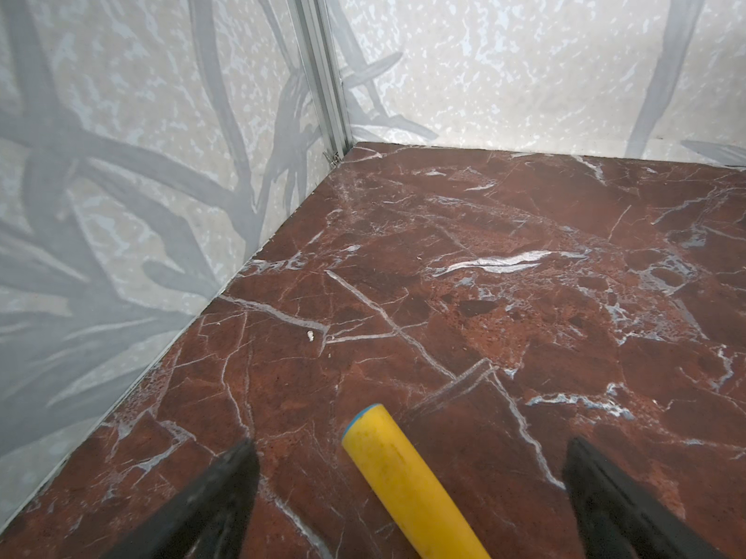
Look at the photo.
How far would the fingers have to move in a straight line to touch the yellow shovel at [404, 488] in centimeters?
5 cm
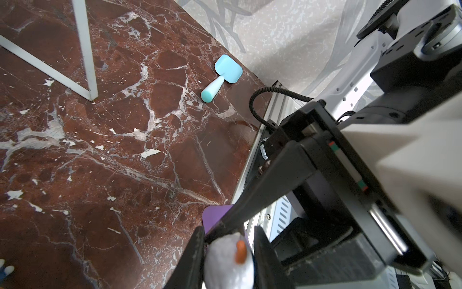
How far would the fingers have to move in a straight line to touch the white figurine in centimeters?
2 cm
